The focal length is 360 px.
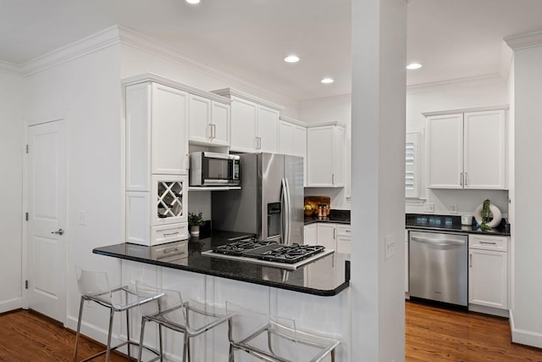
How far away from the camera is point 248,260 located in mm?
2441

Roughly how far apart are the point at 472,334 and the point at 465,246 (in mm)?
958

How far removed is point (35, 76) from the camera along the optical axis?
3.94m

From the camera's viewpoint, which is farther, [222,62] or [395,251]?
[222,62]

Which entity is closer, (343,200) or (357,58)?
(357,58)

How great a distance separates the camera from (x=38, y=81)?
3898 mm

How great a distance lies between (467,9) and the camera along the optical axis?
275 centimetres

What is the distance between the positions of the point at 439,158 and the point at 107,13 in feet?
12.7

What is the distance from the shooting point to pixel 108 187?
317cm

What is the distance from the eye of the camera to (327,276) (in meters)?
2.04

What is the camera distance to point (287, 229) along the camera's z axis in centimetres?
404

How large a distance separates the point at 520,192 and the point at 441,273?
4.36 feet

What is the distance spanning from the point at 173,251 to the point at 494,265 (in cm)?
337

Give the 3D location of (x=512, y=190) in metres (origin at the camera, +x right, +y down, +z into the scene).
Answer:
(2.33, 0.09, 3.45)

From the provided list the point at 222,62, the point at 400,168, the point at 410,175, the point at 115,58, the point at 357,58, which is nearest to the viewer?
the point at 357,58

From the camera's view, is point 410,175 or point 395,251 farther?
point 410,175

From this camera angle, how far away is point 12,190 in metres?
3.99

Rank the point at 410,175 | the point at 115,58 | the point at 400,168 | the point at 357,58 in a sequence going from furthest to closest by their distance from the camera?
the point at 410,175 → the point at 115,58 → the point at 400,168 → the point at 357,58

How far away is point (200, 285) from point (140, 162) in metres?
1.17

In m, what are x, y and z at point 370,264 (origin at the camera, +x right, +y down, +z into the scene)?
(0.54, 0.45, 1.94)

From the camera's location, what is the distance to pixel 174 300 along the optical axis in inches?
90.0

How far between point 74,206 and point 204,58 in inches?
78.6

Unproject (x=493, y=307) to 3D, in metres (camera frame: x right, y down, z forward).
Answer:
(2.42, 1.37, 3.89)
